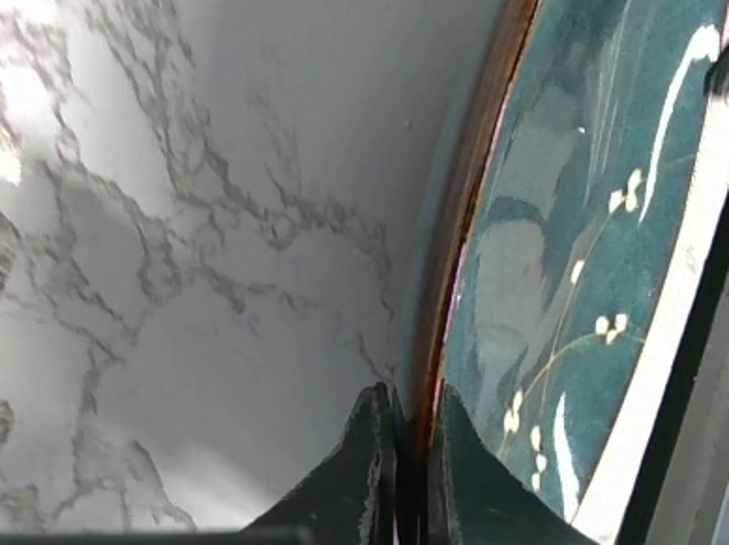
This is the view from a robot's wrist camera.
(1) If I'm looking through this camera, how far away is the point at (548, 186)? Give it in metres. Return JSON.
Solution: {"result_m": 0.203}
(2) Need the farther of the point at (428, 401) and the point at (105, 459) from the camera. Return JSON.
Solution: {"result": "point at (105, 459)"}
(3) How far does the point at (435, 25) lie from the point of view of this shot? Give it in metres. Return JSON.
Solution: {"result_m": 0.188}
(4) i need the depth for the point at (98, 223)
Give it in metres. Return JSON.
Solution: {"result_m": 0.128}
(5) Please tell me the depth of the point at (388, 495) as seen from the camera. Give it in metres. Return JSON.
Solution: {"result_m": 0.088}
(6) Can you tell how far the point at (319, 231) is from the camera? Give it in metres. Return JSON.
Solution: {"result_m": 0.166}
